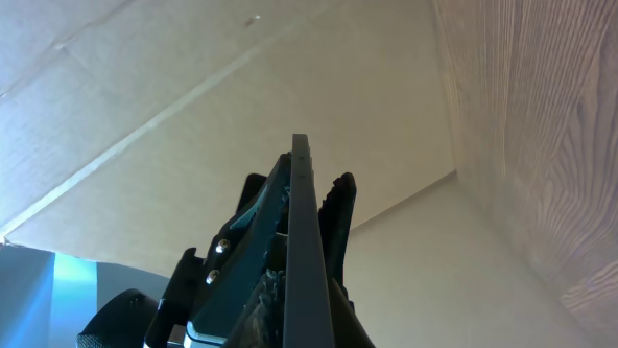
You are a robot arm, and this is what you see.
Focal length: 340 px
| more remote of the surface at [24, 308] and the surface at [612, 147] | surface at [24, 308] |
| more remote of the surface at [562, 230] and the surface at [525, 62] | surface at [562, 230] |
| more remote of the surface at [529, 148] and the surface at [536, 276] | surface at [536, 276] |
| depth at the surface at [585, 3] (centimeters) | 25.9 |
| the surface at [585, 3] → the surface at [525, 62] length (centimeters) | 11.4 |
